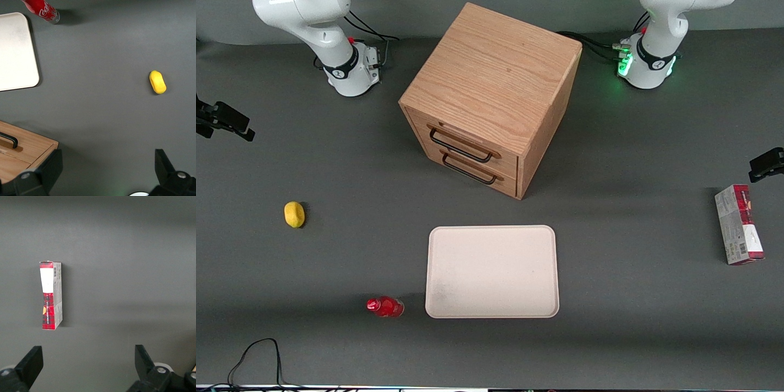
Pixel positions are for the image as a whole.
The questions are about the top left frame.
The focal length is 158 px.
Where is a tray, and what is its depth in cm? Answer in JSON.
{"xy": [6, 51], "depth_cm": 58.4}
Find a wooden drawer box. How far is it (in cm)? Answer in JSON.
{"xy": [12, 151], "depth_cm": 48.3}
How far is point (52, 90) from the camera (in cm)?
59.9
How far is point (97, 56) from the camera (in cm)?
57.3
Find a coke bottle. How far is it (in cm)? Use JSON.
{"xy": [41, 10], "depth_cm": 45.2}
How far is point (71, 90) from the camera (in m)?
0.596
